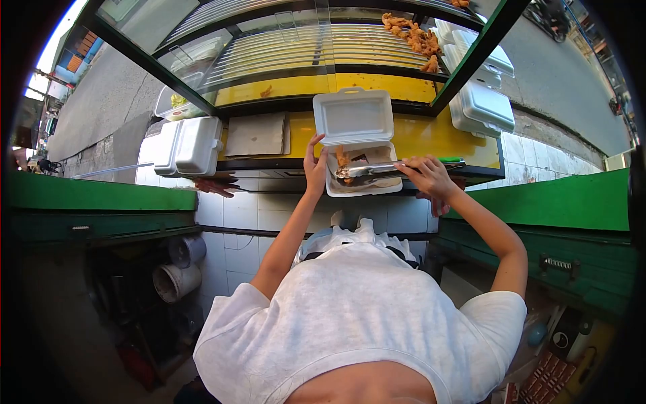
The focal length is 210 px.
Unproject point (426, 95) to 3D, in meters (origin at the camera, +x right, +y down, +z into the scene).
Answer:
(0.280, -0.291, 0.488)

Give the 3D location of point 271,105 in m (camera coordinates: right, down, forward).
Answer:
(-0.164, -0.267, 0.542)

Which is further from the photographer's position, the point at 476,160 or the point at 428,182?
the point at 476,160

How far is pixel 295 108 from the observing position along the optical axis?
1.779ft

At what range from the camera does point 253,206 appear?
4.550ft

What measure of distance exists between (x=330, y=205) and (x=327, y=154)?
3.091 feet

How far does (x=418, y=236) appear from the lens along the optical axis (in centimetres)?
132.6

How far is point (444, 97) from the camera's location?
0.408 m

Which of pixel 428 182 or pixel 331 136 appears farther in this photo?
pixel 331 136

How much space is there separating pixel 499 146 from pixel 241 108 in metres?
0.830

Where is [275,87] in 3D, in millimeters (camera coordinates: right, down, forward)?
(-149, -312, 514)

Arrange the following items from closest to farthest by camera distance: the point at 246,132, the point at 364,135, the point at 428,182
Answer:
the point at 428,182 < the point at 364,135 < the point at 246,132

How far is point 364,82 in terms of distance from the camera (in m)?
0.508

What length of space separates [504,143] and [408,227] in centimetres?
122.0

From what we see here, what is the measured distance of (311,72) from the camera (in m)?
0.565

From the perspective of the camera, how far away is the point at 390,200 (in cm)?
132.0

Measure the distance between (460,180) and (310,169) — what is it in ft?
1.538

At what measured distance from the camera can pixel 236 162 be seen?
22.50 inches

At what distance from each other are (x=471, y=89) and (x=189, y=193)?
5.543ft

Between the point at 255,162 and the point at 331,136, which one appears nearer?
the point at 331,136

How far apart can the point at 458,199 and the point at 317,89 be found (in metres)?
0.439

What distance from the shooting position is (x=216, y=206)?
4.654 feet

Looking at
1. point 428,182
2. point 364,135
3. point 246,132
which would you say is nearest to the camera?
point 428,182
